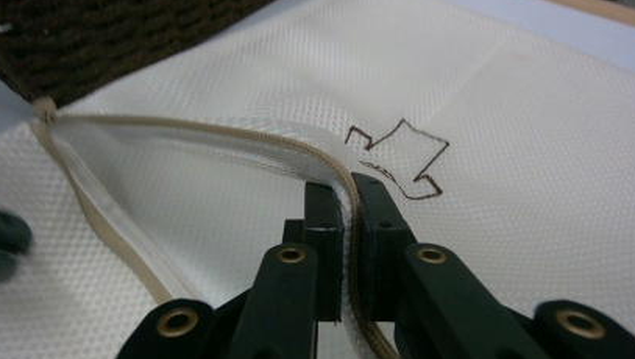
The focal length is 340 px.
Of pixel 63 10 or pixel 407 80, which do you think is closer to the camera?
pixel 63 10

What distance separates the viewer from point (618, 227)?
171mm

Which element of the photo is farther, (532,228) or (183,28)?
(183,28)

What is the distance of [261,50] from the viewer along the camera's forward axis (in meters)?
0.255

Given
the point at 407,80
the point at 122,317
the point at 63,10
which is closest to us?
the point at 122,317

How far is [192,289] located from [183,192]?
0.058 metres

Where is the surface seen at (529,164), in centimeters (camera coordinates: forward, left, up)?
(19.4, -12.1, 0.9)

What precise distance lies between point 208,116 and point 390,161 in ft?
0.378

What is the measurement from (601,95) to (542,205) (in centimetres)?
11.8

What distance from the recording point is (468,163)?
7.62 inches

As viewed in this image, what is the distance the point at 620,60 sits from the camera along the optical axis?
259mm

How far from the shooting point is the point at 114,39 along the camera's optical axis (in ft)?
0.687

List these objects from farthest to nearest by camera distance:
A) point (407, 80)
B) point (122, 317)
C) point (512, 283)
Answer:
point (407, 80) → point (512, 283) → point (122, 317)

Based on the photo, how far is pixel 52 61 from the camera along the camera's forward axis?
0.623 ft

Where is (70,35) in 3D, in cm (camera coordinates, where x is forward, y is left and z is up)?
(19.0, 14.1, 8.3)

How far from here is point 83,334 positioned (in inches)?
4.78

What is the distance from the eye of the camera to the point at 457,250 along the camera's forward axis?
161 millimetres

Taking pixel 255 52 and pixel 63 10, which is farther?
pixel 255 52

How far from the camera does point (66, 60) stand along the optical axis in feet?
0.639

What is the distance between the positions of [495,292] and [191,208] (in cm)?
14.8

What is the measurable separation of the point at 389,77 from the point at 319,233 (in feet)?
0.615

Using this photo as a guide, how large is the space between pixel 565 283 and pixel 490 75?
0.497ft

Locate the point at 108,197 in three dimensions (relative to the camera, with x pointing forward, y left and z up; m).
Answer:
(0.169, 0.106, -0.009)
